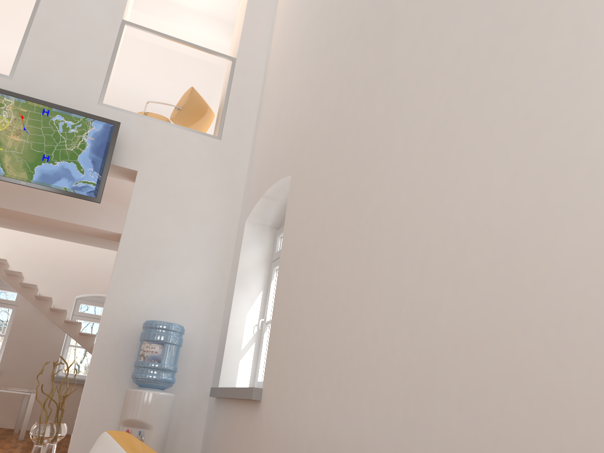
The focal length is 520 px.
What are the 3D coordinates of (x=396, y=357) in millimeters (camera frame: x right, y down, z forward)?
(379, 527, 2109)

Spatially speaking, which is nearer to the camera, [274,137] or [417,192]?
[417,192]

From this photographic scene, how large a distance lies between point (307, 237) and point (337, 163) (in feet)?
1.78

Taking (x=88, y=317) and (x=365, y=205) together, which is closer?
(x=365, y=205)

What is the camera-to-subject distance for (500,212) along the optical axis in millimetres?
1724

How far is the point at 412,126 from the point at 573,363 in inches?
54.5

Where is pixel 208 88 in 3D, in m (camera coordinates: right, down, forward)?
(-1.06, -1.56, 5.92)

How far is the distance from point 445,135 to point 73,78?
4.48 metres

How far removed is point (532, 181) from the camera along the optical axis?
1.62 metres

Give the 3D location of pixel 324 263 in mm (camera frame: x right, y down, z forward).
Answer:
(129, 216, 3062)

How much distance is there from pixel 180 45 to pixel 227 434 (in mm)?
4190

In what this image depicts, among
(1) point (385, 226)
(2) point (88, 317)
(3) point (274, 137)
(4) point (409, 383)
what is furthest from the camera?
(2) point (88, 317)

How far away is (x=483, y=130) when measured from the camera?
75.3 inches

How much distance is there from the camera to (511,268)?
1.62 metres

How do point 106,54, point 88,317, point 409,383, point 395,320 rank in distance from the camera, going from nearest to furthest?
point 409,383 < point 395,320 < point 106,54 < point 88,317

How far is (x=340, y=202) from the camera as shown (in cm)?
304

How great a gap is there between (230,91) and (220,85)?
14cm

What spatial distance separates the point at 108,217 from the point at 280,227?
337 cm

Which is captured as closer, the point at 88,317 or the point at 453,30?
the point at 453,30

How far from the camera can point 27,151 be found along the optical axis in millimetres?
4849

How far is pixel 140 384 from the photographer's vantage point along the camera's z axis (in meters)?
4.47

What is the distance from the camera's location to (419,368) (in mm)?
1945

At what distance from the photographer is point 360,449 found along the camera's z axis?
2203 mm
